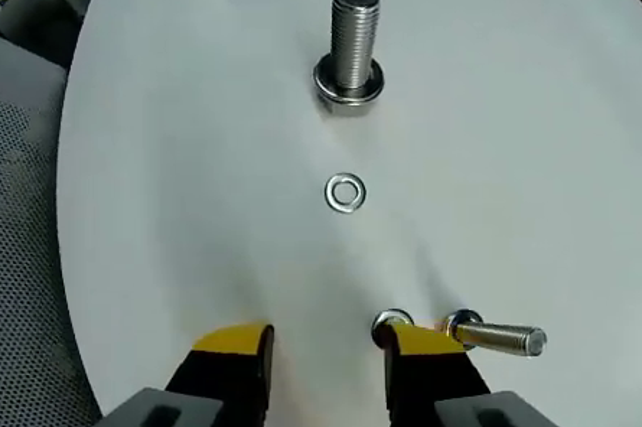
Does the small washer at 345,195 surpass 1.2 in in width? no
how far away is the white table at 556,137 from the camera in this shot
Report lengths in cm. 16 cm
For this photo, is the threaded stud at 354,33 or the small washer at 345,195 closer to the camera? the threaded stud
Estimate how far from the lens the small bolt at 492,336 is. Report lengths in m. 0.09 m
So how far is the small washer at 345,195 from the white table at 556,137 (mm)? 155 mm
